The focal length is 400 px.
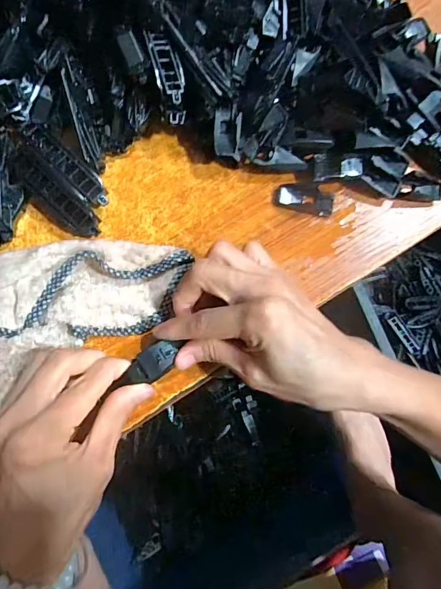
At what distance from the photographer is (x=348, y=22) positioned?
0.938ft

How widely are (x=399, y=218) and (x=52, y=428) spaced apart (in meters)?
0.267

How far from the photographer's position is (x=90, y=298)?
0.263 m

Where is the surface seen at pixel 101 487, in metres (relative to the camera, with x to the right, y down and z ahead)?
(-0.065, 0.104, 0.231)

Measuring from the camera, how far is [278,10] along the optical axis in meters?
0.272

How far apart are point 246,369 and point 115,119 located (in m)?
0.198

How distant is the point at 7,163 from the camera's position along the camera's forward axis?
10.80 inches

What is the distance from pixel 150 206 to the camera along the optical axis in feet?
0.957

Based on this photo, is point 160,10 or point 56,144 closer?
point 160,10

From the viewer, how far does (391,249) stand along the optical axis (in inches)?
11.75

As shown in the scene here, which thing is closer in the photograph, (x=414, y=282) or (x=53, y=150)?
(x=53, y=150)

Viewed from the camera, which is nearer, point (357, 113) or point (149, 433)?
point (357, 113)

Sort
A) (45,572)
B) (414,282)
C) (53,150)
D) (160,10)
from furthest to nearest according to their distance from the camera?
(414,282), (53,150), (160,10), (45,572)

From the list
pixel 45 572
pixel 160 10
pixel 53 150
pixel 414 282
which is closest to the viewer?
pixel 45 572

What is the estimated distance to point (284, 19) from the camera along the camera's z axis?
0.899 ft

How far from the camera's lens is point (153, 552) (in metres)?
0.668

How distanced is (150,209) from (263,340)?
133mm

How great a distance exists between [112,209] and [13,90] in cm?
10.1

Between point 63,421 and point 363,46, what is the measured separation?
31.3 centimetres

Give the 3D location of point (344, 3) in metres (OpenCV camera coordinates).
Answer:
(0.095, -0.222, 0.290)

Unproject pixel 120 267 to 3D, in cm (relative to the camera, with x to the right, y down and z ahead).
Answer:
(-7.0, -2.0, 28.0)

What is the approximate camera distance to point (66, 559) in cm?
22.5

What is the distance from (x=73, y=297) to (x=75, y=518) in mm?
123
